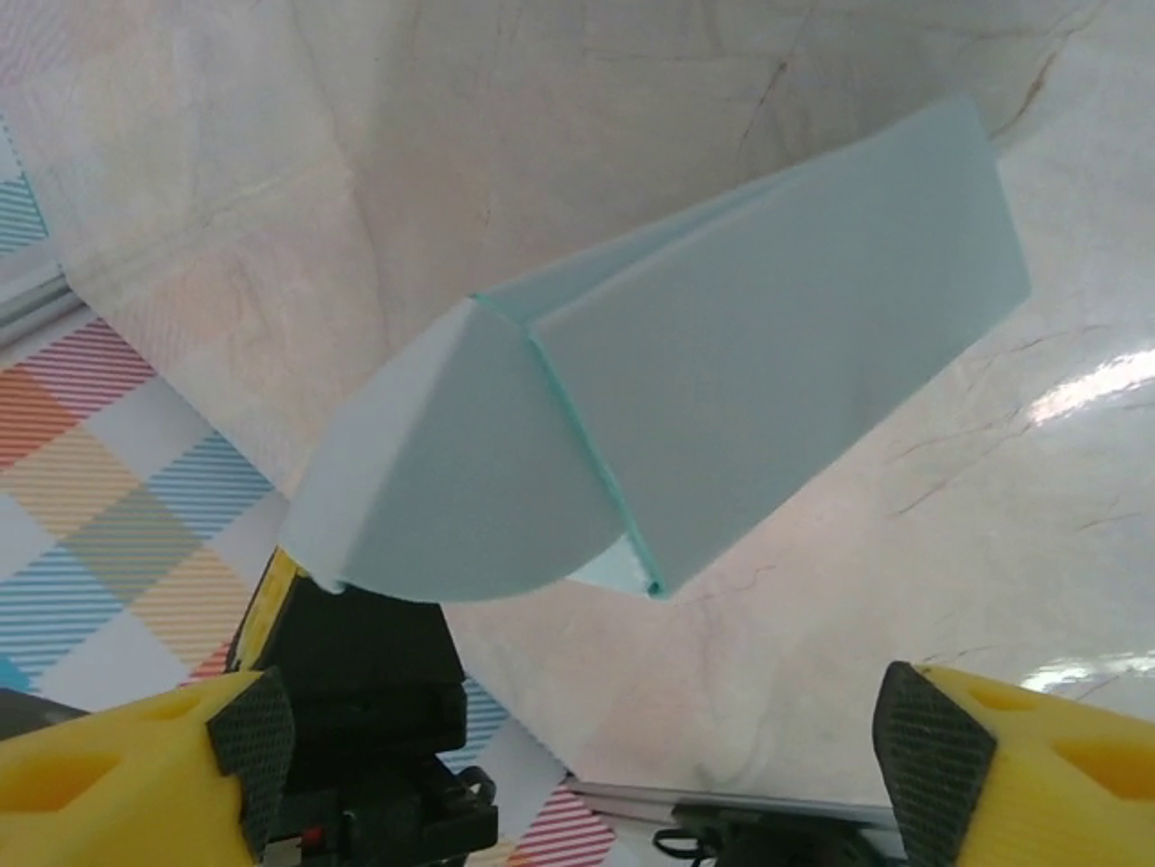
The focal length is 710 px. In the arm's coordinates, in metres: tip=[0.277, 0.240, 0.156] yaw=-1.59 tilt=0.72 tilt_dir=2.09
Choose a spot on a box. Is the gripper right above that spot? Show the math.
Box: at (776, 380)
Spot straight below the gripper: (933, 233)
Offset right in the image: about 0.000 m
Offset up in the image: about 0.021 m (measured in the arm's xy plane; from this camera angle, the point appears below the landing spot)
Image right, in the arm's axes = (cos(yaw), sin(yaw)) = (cos(-1.59), sin(-1.59)) = (-0.019, -1.000)
Image up, in the arm's axes = (-sin(yaw), cos(yaw)) = (1.000, -0.019)
Move = offset right * image right + offset up * image up = 0.000 * (-0.019, -1.000) + 0.021 * (1.000, -0.019) = (0.021, 0.000) m
New position = tip + move = (0.277, 0.240) + (0.021, 0.000) = (0.298, 0.240) m
Length of the move = sqrt(0.021^2 + 0.000^2) = 0.021 m
Lined up (within 0.02 m)? 0.021 >= 0.02, so no
